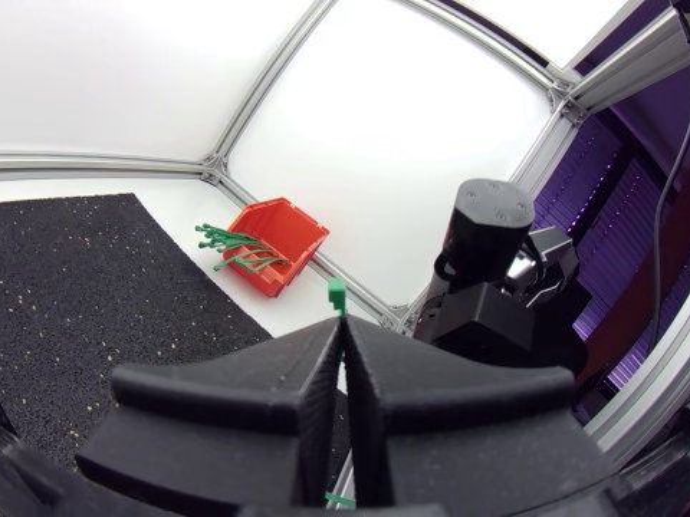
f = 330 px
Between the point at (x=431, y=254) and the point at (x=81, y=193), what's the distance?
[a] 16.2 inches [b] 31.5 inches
[b] 31.5 inches
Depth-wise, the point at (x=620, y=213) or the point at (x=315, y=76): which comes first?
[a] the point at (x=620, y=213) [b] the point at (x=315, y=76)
[b] the point at (x=315, y=76)
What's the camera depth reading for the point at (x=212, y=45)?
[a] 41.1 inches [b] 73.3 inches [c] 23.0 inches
[c] 23.0 inches
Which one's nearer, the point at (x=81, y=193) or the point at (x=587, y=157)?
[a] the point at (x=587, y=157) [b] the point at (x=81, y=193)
[b] the point at (x=81, y=193)
